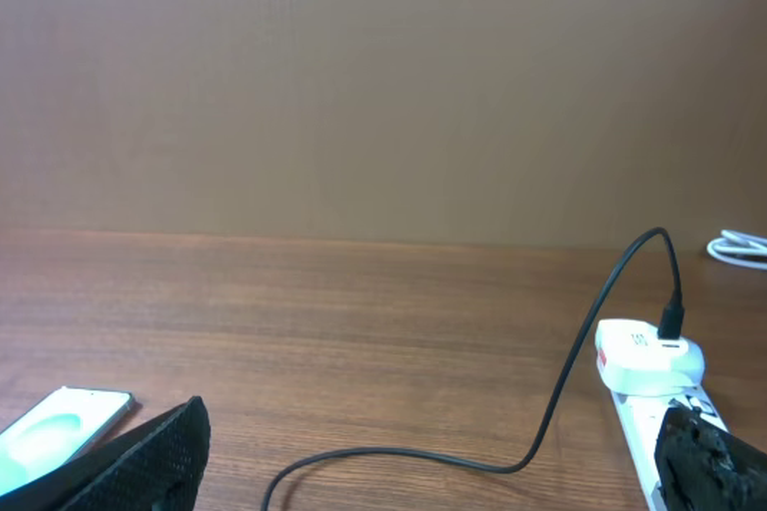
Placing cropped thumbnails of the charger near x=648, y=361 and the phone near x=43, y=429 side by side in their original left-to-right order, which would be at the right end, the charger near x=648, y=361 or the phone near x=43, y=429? The charger.
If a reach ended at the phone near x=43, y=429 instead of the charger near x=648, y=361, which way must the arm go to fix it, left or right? Right.
